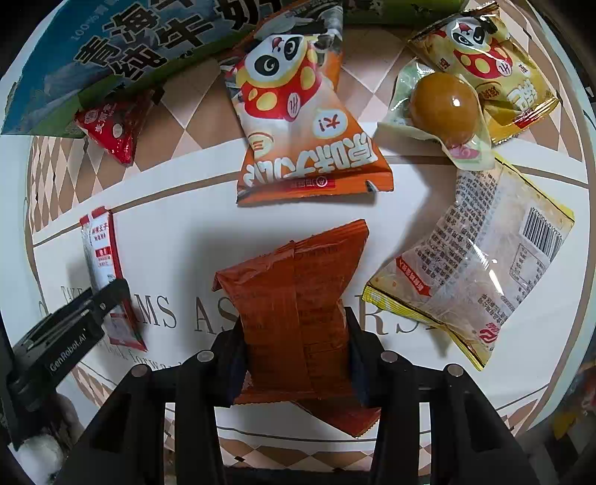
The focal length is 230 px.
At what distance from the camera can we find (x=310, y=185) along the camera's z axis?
15.3 centimetres

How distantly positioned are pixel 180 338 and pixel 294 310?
0.198m

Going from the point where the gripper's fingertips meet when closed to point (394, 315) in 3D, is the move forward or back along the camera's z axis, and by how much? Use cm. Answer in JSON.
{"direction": "forward", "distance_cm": 4.9}

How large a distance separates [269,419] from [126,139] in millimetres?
367

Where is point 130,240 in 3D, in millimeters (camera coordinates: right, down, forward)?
(-189, -13, 203)

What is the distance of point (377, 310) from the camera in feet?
0.589

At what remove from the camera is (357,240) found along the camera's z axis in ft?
0.286

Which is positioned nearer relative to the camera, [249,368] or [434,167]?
[249,368]

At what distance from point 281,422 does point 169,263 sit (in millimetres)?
225

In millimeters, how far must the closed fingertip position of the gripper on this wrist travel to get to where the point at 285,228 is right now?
72

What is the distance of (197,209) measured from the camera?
18.4 centimetres

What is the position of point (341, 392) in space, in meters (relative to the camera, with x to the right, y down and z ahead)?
(0.019, 0.066, 0.092)

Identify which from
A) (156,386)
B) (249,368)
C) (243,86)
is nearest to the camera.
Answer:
(156,386)

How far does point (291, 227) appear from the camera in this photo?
0.175 meters

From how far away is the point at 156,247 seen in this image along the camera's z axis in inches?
7.83

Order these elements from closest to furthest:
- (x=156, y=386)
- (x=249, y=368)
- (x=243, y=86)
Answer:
(x=156, y=386) < (x=249, y=368) < (x=243, y=86)

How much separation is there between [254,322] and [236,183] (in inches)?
4.81

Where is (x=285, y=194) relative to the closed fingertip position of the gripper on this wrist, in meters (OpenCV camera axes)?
(-0.012, -0.076, 0.029)

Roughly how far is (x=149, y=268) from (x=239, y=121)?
174 millimetres

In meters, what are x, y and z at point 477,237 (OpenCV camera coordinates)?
(0.106, -0.008, 0.107)

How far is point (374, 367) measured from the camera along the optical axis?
0.239ft

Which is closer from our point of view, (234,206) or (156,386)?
(156,386)

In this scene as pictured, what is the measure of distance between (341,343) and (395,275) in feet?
0.297

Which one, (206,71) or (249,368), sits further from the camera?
(206,71)

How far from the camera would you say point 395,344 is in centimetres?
18.3

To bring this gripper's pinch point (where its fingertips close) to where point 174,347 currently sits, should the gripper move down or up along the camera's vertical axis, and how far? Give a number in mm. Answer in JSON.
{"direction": "down", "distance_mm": 76}

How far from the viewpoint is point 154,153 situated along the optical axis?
7.03 inches
